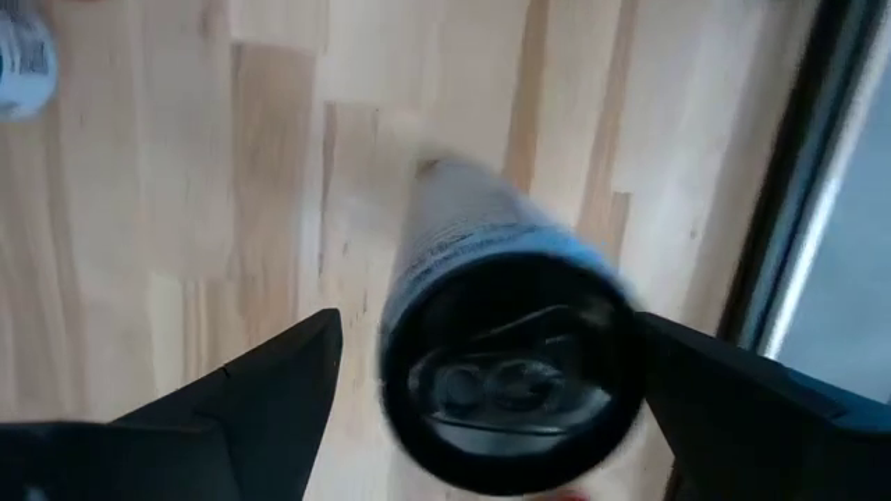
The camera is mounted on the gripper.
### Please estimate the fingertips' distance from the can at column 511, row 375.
Approx. 20 mm.

